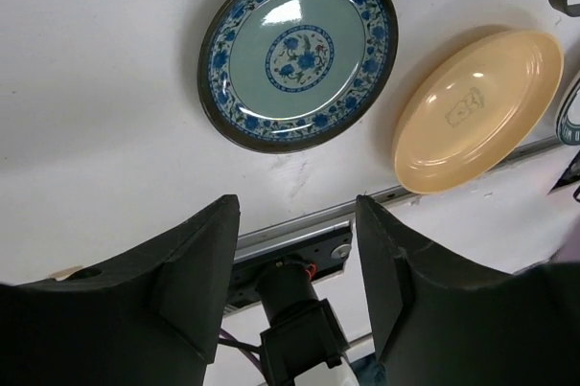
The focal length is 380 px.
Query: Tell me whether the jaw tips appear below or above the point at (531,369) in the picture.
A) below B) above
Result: B)
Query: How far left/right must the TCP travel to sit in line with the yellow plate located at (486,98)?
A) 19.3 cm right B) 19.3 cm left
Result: A)
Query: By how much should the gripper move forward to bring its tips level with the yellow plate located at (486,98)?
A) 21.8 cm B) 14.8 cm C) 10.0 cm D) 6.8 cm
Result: A)
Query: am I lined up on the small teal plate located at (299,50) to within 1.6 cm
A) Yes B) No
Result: B)
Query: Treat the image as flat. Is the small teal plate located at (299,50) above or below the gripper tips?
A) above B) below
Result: A)
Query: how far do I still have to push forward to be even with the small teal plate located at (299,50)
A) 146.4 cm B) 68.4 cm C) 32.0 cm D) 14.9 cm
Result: D)
